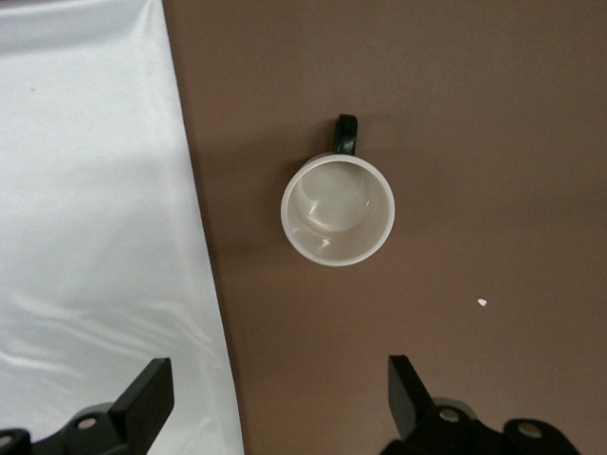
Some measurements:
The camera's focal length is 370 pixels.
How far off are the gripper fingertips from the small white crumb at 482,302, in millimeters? 335 mm
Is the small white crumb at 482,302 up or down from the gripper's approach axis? down
